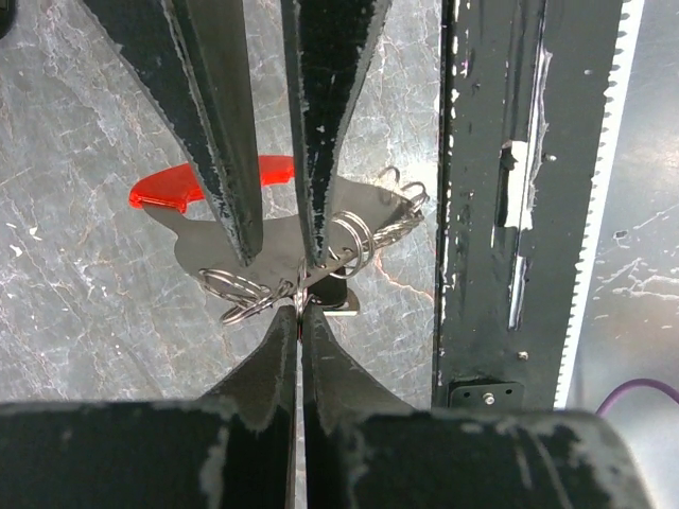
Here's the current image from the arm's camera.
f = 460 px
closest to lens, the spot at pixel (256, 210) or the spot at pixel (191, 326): spot at pixel (256, 210)
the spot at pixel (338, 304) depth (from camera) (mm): 151
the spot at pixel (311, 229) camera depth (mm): 103
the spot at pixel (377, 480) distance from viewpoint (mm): 30
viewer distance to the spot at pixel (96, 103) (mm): 322
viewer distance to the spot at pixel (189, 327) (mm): 405
